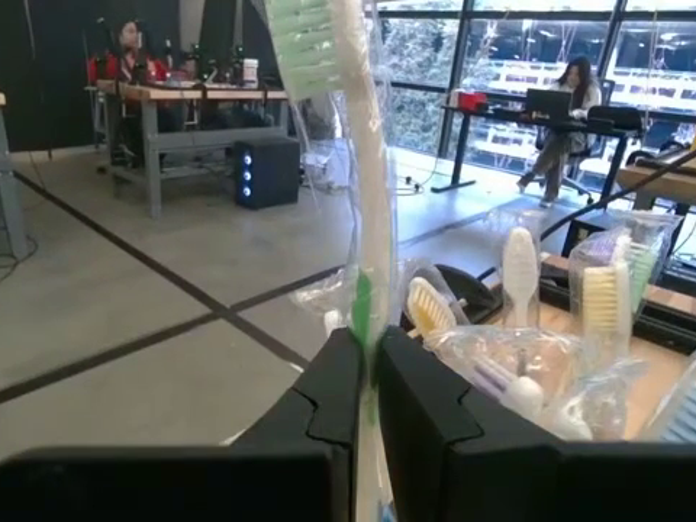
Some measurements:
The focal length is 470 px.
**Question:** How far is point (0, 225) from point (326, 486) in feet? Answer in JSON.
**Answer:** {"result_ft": 11}

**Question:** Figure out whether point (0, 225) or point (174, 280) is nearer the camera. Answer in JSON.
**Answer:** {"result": "point (174, 280)"}

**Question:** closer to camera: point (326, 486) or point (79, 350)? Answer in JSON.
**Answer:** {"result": "point (326, 486)"}

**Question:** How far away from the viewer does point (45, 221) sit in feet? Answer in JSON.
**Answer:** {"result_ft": 10}

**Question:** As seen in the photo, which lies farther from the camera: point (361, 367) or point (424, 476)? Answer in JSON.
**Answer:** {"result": "point (361, 367)"}

